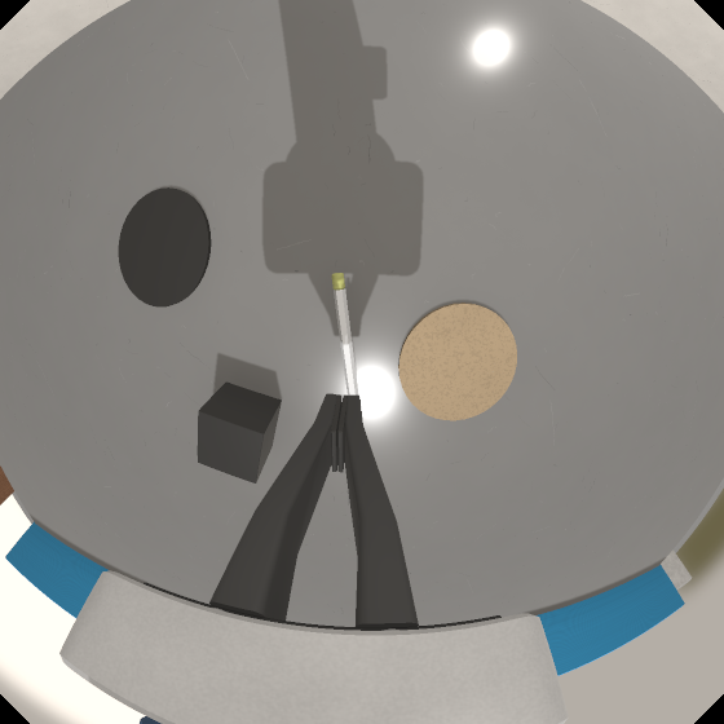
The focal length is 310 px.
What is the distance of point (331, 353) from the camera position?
21.8 centimetres

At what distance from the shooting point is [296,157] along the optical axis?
16.9cm

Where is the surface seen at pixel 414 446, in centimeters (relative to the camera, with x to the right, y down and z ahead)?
(4.4, 7.1, 24.6)

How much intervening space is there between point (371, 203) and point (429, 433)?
0.180 meters

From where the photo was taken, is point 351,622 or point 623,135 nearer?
point 623,135

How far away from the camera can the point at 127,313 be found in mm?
208

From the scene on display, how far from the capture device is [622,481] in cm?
27.2

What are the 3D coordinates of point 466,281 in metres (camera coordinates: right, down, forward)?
(0.072, -0.056, 0.198)

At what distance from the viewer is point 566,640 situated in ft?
1.108

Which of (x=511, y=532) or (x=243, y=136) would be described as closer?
(x=243, y=136)

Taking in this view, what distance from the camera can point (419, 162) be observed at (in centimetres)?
17.0

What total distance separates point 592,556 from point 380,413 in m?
0.485

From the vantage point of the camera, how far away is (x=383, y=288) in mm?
201

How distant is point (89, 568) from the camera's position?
15.47 inches

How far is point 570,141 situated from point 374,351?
9.13 inches

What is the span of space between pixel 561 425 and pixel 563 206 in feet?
0.629

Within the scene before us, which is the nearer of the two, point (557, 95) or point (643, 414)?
point (557, 95)
